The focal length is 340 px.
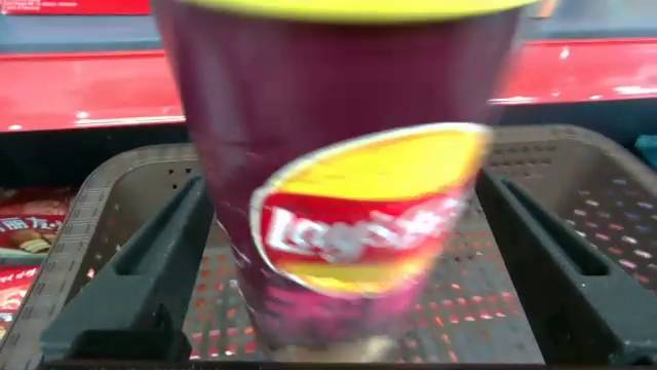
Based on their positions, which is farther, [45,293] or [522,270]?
[45,293]

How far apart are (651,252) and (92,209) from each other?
13.26 inches

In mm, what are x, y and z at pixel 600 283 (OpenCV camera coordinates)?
(59, 22, 71)

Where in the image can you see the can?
(349, 154)

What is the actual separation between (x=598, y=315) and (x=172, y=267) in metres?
0.092

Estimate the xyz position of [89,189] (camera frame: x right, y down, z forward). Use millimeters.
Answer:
(-138, 4, 194)

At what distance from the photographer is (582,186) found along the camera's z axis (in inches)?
9.84

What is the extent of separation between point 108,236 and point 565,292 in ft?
0.677

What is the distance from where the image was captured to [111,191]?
19.5 centimetres

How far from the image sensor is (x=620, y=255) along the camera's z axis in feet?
0.751

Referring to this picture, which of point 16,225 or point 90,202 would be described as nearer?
point 90,202

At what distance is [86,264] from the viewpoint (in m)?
0.165

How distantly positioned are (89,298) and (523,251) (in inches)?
4.09

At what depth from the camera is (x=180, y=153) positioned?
0.218 metres

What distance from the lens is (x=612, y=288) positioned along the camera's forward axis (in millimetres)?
70

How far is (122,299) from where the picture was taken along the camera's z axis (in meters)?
0.067

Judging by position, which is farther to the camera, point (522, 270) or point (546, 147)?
point (546, 147)

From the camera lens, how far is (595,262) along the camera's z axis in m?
0.078
